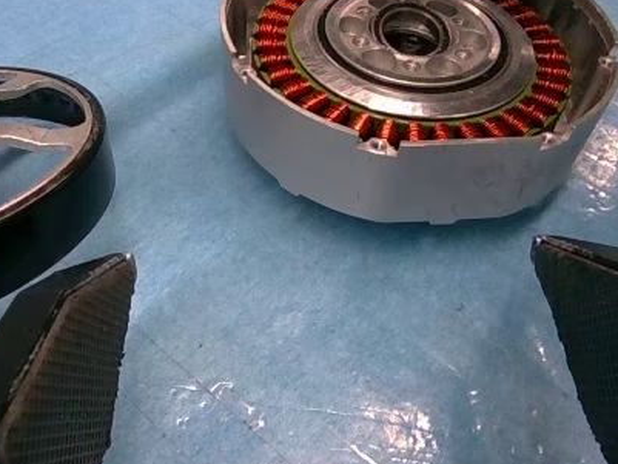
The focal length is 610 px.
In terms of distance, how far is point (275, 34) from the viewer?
0.449ft

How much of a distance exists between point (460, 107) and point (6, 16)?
0.462ft

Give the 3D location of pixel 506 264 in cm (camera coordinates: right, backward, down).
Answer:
(4.4, -13.8, 0.7)

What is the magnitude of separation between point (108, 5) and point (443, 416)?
0.502 feet

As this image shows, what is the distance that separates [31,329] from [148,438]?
44 mm

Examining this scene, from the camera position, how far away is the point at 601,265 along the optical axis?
0.282 feet

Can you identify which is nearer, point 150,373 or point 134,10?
point 150,373

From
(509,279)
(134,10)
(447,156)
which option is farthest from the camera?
(134,10)

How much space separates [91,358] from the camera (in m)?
0.084

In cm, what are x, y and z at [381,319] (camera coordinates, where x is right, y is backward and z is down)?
(1.5, -12.7, 1.8)

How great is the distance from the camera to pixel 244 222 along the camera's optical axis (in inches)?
5.43

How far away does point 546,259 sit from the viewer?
100mm

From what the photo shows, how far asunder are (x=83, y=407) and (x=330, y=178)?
0.065 metres

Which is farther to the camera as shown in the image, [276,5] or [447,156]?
[276,5]

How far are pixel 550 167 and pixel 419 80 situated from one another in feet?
0.105

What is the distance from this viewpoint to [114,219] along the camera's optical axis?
0.136 meters

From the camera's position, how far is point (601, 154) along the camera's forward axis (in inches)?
6.42

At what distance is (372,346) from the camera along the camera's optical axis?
0.123m

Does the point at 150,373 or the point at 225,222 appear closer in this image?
the point at 150,373

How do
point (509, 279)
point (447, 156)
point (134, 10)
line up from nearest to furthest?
point (447, 156) < point (509, 279) < point (134, 10)

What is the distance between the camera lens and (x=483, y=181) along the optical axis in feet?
0.398

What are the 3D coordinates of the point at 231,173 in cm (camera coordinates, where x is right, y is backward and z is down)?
(-1.9, -14.6, -1.4)

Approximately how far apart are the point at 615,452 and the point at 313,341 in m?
0.056
